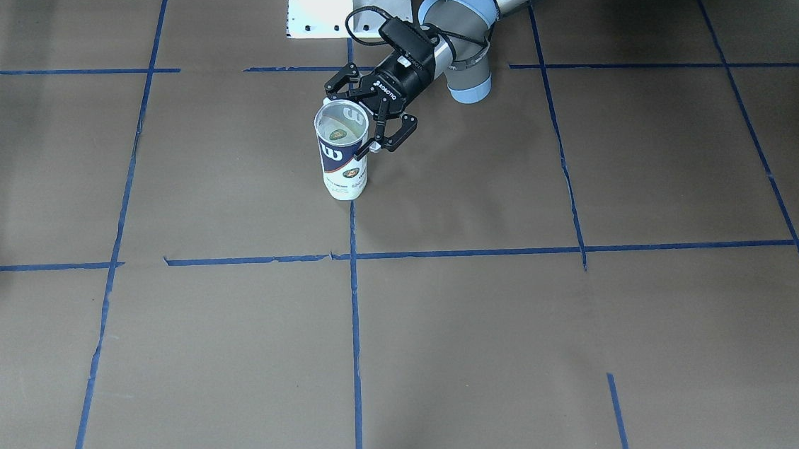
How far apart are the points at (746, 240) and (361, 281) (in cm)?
69.6
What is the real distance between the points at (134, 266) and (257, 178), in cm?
24.9
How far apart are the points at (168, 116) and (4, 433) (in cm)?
56.0
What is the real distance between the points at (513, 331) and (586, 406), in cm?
15.1
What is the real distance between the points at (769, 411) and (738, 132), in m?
0.520
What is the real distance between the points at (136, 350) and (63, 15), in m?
0.723
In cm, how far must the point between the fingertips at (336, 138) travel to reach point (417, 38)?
18.3
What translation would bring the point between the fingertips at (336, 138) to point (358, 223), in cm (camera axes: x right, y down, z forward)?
2.5, 13.2, 13.1
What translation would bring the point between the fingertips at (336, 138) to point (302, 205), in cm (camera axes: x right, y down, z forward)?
-7.6, 10.2, 14.8
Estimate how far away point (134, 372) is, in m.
0.748
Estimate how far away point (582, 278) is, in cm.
84.0
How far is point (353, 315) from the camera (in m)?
0.793
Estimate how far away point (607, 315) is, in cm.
81.1
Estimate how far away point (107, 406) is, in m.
0.726
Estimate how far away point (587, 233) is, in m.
0.874
